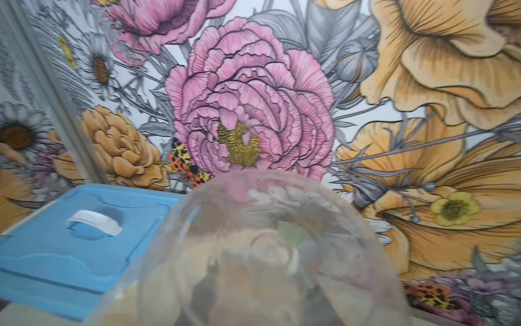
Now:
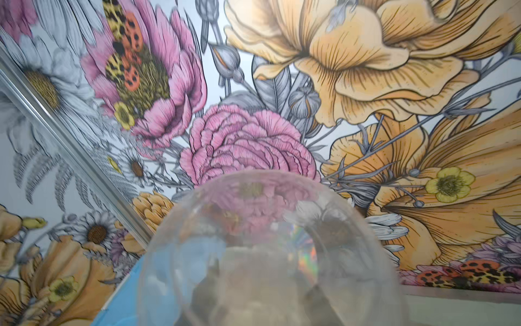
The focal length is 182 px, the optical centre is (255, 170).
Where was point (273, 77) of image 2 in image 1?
[336, 9]
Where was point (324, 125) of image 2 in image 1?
[365, 100]
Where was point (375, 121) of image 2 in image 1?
[423, 115]
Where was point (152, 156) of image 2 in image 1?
[129, 60]
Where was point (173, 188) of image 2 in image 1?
[146, 115]
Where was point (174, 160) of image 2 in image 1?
[159, 78]
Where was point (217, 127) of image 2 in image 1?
[233, 52]
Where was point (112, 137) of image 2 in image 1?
[73, 8]
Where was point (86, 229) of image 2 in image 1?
[1, 124]
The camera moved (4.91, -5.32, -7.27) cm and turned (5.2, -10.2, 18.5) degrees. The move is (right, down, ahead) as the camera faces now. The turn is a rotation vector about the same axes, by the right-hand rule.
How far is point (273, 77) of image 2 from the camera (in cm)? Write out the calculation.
Match in image 1: (336, 9)
Lens distortion: small, but non-square pixels can throw off triangulation
Depth by eye ≈ 30.3 cm
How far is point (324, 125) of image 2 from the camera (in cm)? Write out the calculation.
Match in image 1: (365, 100)
Lens distortion: small
Without the rotation = (365, 100) rotated by (-5.2, 10.2, -18.5) degrees = (379, 72)
Disparity in x = 379 - 324 = 55 px
Pixels from centre = 379 - 255 = 124 px
Depth = (focal length * move right - pixels from centre * move ahead) / disparity = (182 * 4.91 - 124 * (-7.27)) / 55 = (893.62 - (-901.48)) / 55 = 1795.1 / 55 = 32.6 cm
